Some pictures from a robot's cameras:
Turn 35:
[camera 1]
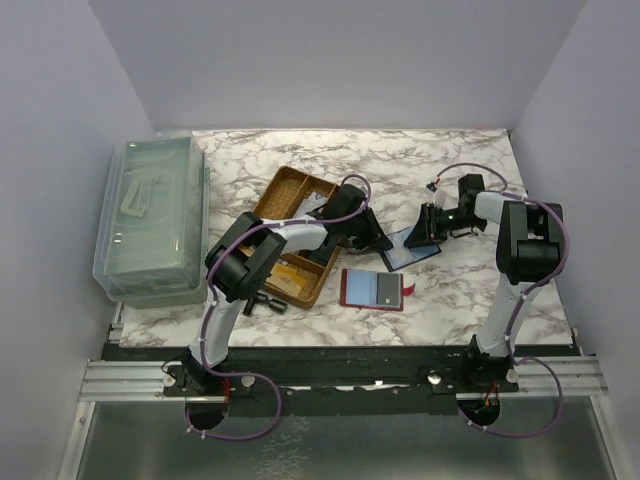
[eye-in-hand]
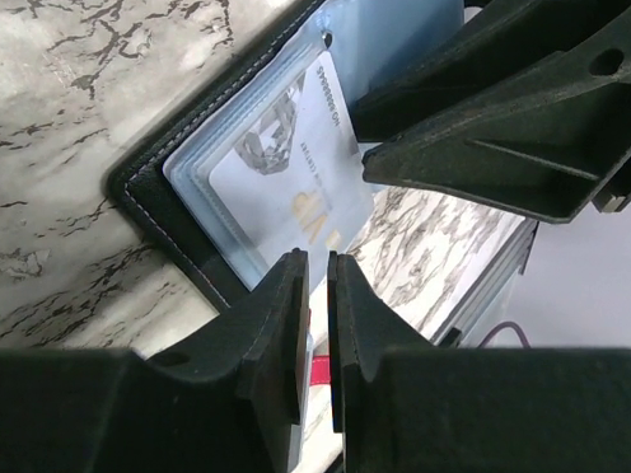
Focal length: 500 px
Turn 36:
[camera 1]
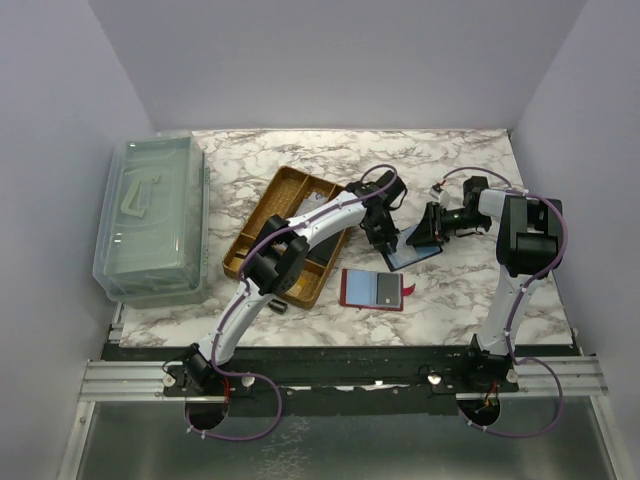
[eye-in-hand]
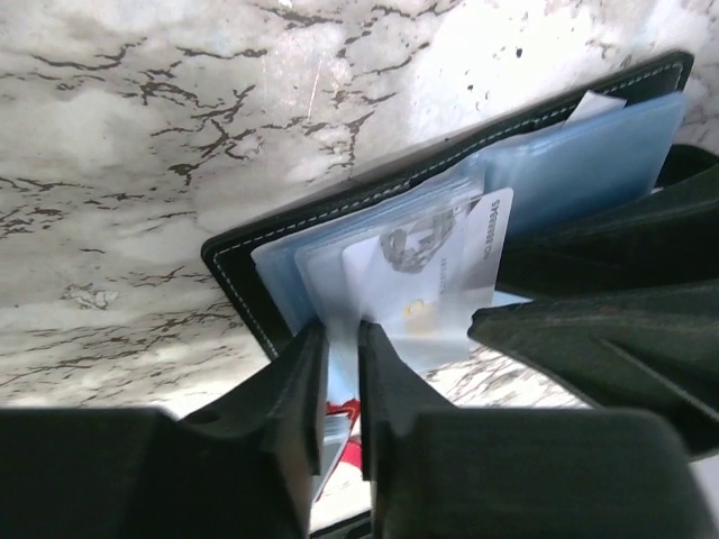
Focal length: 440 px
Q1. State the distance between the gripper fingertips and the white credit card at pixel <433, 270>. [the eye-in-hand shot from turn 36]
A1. Something like 0.036 m.

